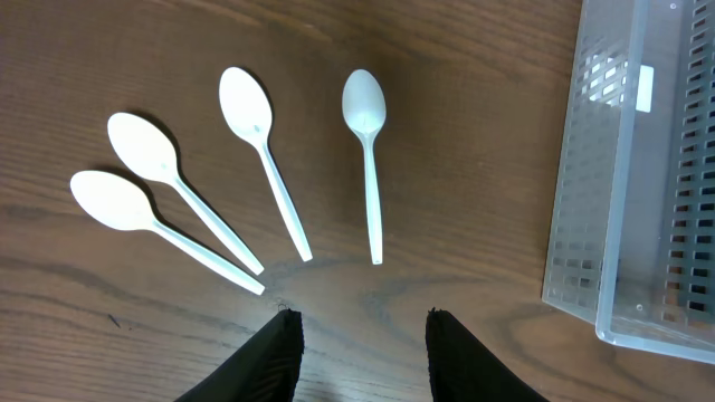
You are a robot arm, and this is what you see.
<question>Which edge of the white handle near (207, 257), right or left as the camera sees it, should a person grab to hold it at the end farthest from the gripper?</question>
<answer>Left.</answer>
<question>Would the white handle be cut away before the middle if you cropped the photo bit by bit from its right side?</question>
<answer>No.</answer>
